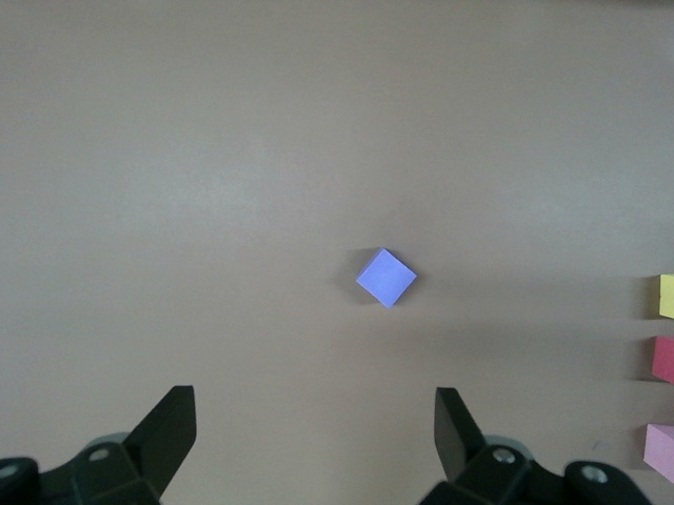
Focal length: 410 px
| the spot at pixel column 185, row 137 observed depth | 61.8 centimeters |
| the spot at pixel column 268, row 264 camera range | 62.6 centimeters |
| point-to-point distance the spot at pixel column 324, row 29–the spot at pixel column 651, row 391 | 74.1 centimeters |
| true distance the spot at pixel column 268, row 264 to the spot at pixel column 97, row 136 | 32.9 centimeters |
